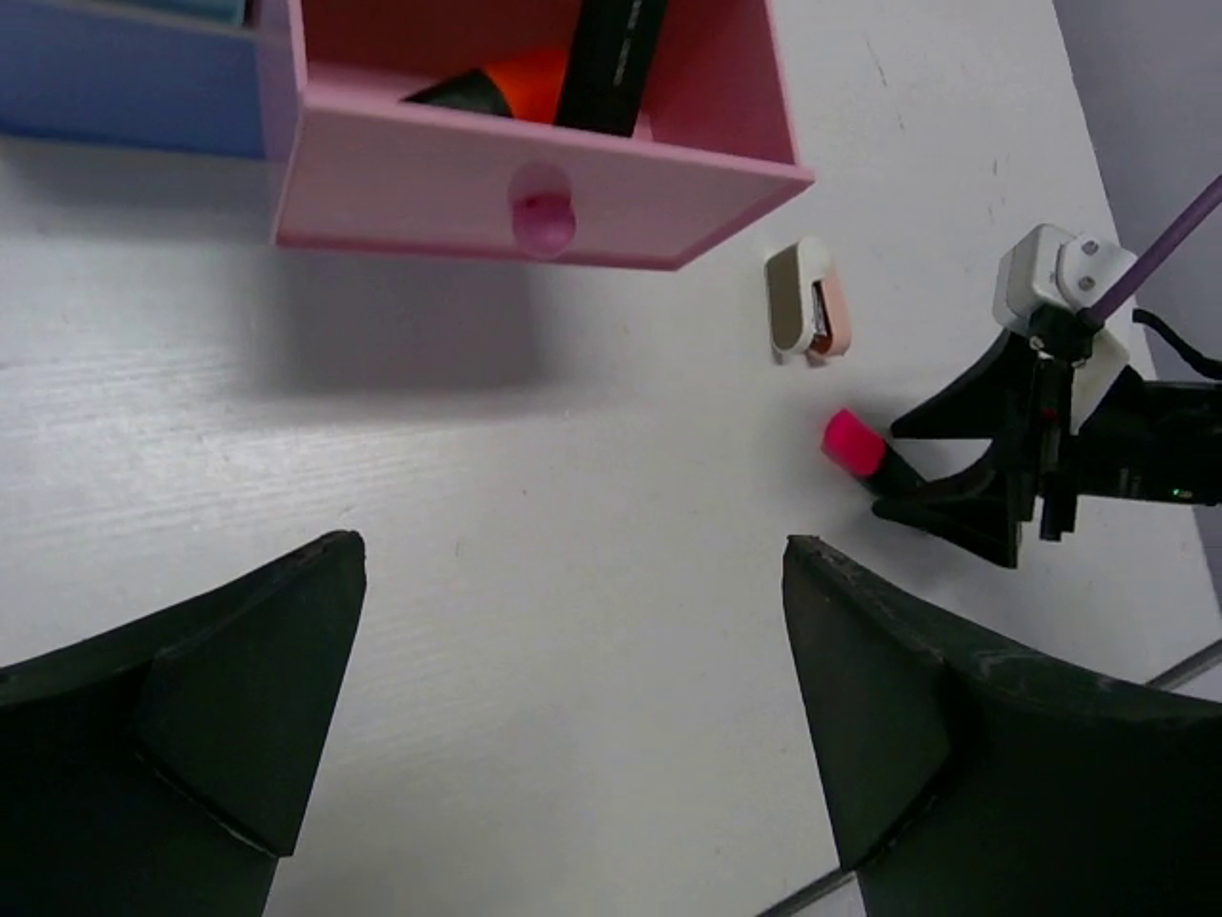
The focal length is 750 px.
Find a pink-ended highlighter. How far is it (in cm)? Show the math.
Location: (854, 447)
Endpoints: (856, 477), (885, 441)
Apparent size = √((885 − 856)² + (477 − 441)²) = 46 px
Actual size ≈ 2.7 cm
Distance = focal length × actual size / apparent size = 750 × 2.7 / 46 = 44.0 cm
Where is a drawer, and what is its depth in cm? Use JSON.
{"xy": [384, 172], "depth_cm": 19.0}
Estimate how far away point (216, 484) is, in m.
0.28
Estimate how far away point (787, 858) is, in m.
0.37
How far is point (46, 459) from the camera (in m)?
0.25
